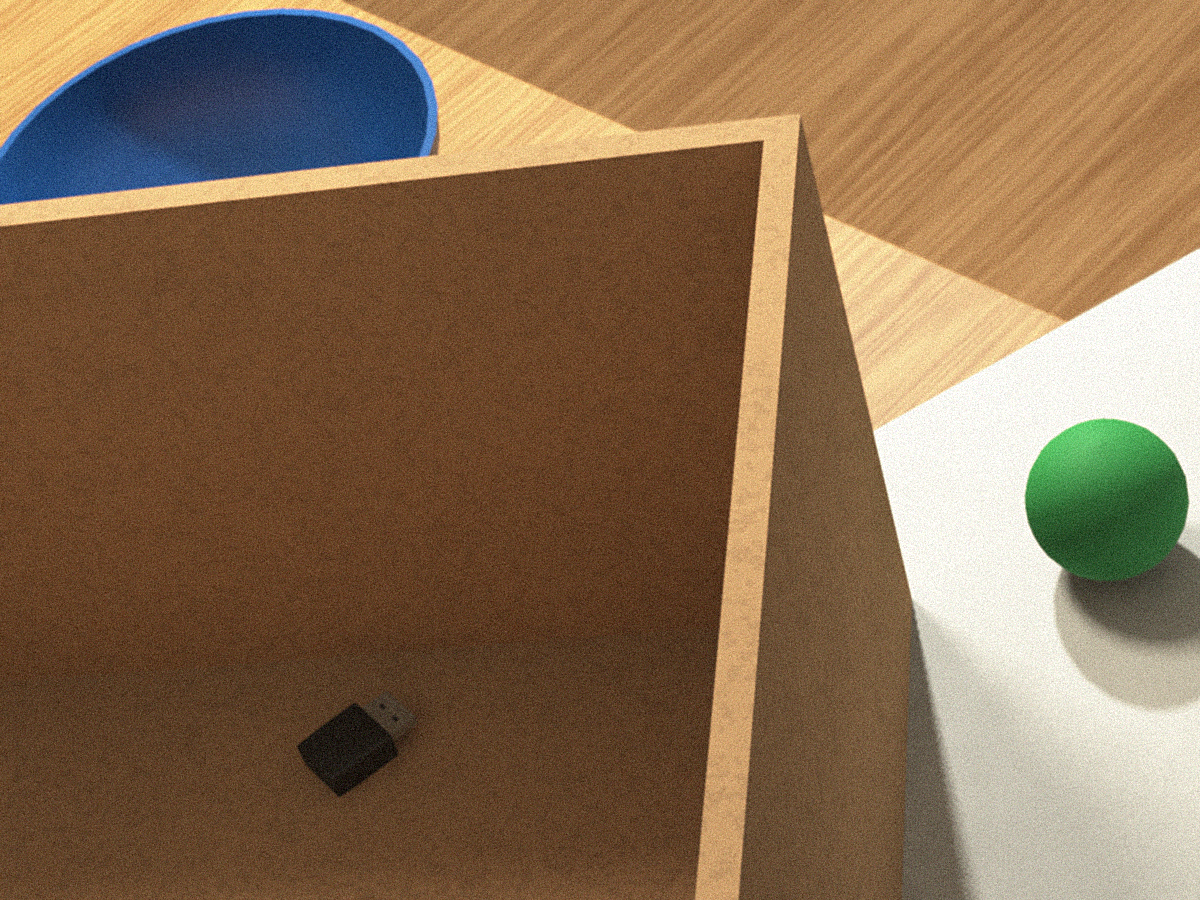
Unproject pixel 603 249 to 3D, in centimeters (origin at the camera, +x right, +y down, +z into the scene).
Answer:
(0.1, -4.8, 74.2)

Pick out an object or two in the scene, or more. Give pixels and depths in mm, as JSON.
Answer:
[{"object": "ball", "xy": [1106, 499], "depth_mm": 792}]

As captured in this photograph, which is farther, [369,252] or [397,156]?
[397,156]

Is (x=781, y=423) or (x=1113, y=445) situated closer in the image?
(x=781, y=423)

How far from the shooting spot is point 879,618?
77.0cm

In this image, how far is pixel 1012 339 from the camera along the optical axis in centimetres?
89.9

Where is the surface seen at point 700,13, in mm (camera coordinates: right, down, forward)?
(67, -289, 2047)

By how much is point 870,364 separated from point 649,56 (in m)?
1.147

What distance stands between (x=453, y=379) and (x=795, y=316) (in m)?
0.125

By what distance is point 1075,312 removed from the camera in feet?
5.801

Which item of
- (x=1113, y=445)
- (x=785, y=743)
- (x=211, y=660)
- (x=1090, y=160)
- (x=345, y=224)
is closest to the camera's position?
(x=785, y=743)

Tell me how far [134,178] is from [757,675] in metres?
0.469

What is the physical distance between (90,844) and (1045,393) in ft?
0.964

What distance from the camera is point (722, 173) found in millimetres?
721

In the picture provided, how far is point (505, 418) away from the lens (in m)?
0.787

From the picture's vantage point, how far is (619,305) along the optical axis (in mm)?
755

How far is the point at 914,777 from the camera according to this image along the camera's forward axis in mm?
790

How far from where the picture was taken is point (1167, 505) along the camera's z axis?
796 millimetres
